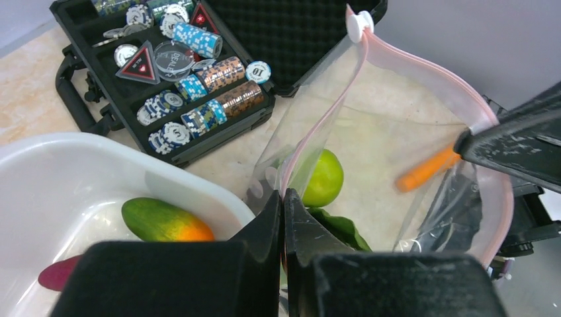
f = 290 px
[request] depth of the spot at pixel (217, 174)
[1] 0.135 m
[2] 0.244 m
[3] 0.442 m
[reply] 3
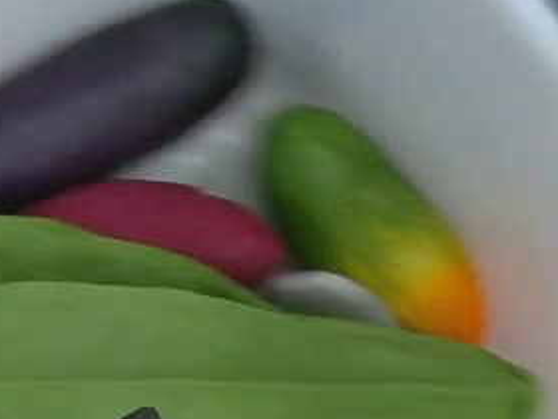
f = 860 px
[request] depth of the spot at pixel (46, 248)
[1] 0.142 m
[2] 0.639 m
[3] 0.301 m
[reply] 3
